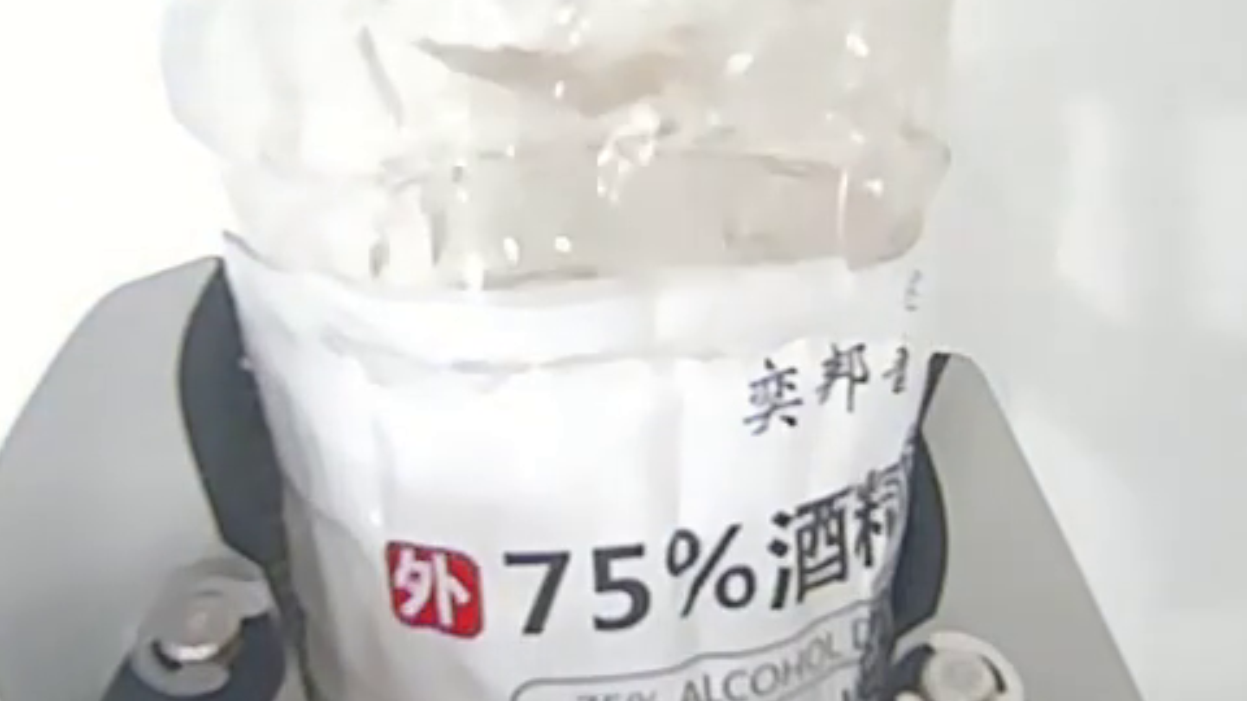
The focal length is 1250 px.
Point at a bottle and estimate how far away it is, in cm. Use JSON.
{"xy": [565, 45], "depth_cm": 8.1}
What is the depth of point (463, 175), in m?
0.083
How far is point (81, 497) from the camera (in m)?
0.104
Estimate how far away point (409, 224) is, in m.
0.085
